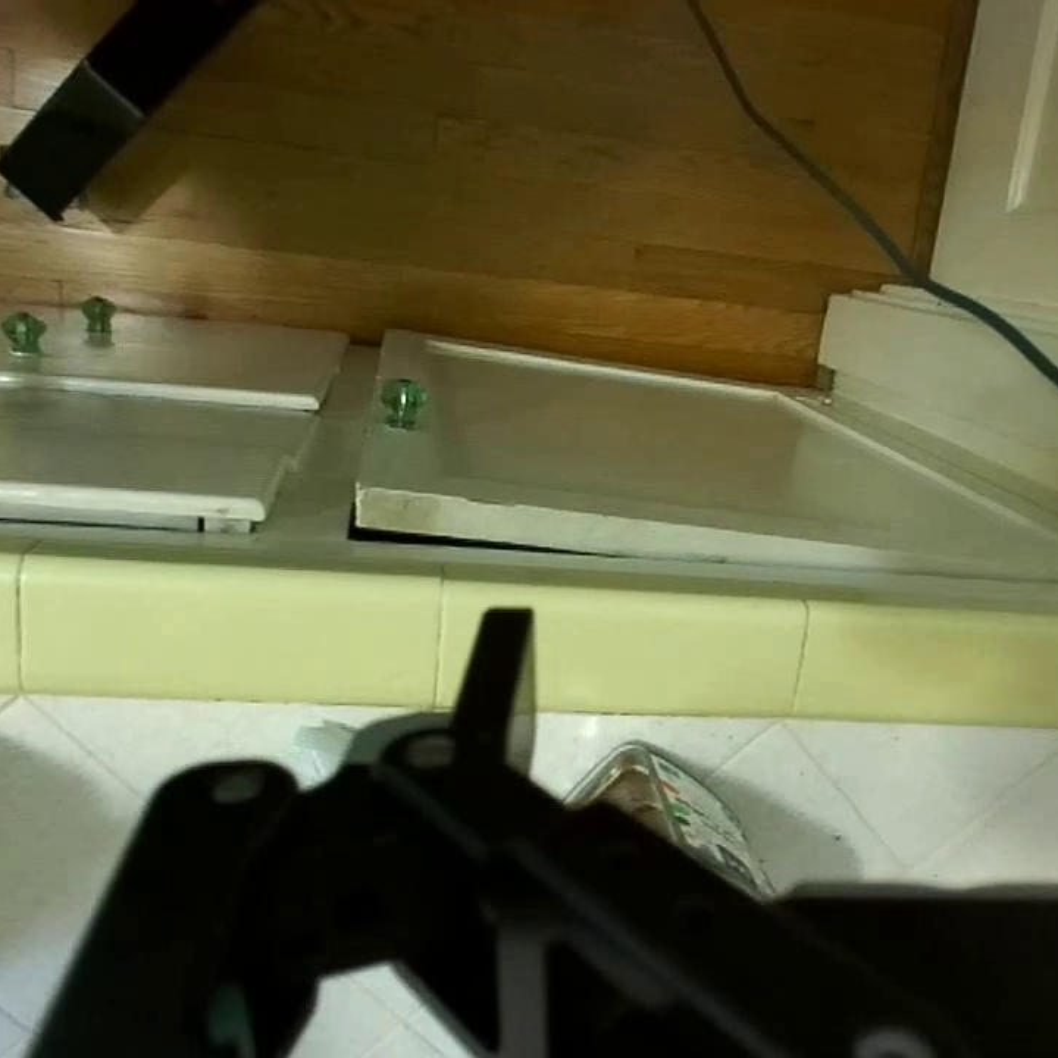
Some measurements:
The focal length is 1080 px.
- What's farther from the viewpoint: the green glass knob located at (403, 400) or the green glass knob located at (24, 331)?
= green glass knob located at (24, 331)
